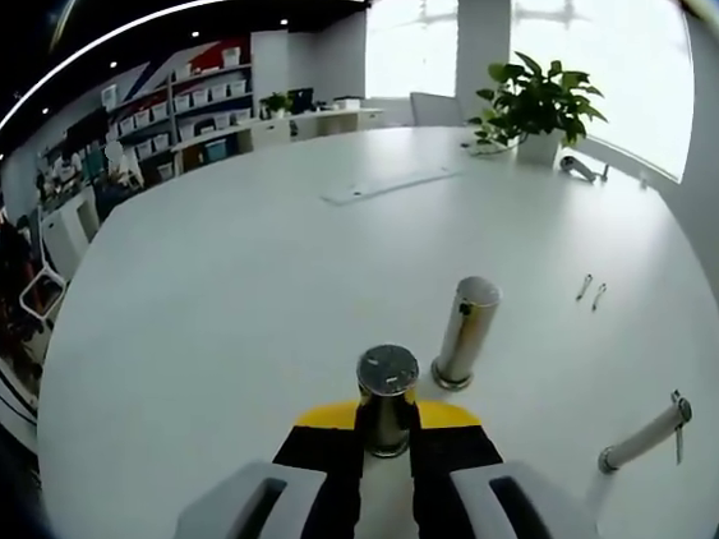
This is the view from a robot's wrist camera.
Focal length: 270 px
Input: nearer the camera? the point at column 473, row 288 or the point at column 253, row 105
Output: The point at column 473, row 288
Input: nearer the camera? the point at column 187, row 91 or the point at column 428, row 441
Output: The point at column 428, row 441
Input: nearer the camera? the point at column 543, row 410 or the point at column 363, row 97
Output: The point at column 543, row 410
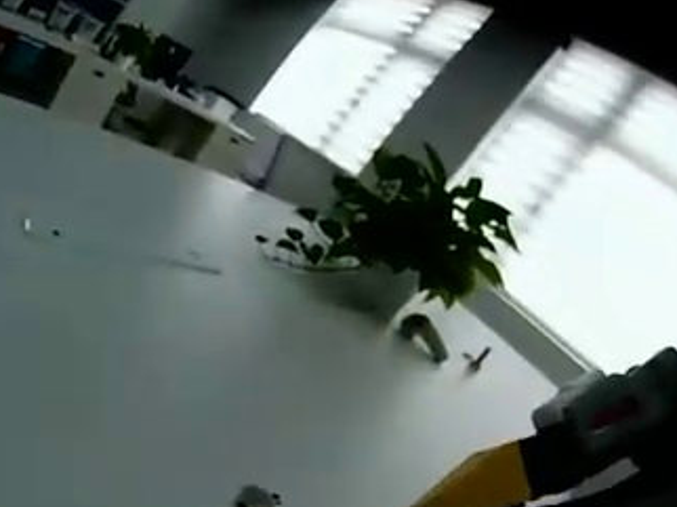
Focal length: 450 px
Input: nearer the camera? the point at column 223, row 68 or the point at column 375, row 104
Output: The point at column 375, row 104
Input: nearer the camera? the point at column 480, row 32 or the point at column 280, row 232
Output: The point at column 280, row 232
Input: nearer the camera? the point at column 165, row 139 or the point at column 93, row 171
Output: The point at column 93, row 171
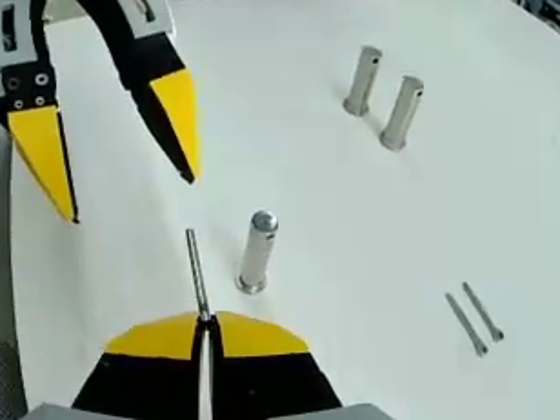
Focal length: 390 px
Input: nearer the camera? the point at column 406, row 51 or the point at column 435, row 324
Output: The point at column 435, row 324
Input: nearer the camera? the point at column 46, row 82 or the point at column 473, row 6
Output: The point at column 46, row 82
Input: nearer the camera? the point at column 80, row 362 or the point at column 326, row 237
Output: The point at column 80, row 362
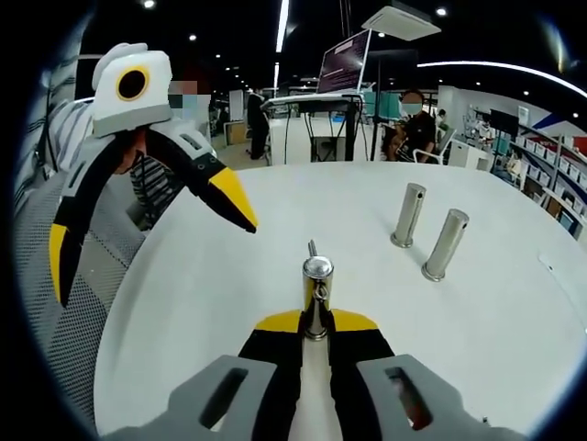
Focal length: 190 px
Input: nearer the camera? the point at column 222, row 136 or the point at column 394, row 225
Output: The point at column 394, row 225
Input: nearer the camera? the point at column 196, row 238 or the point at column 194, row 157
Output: The point at column 194, row 157
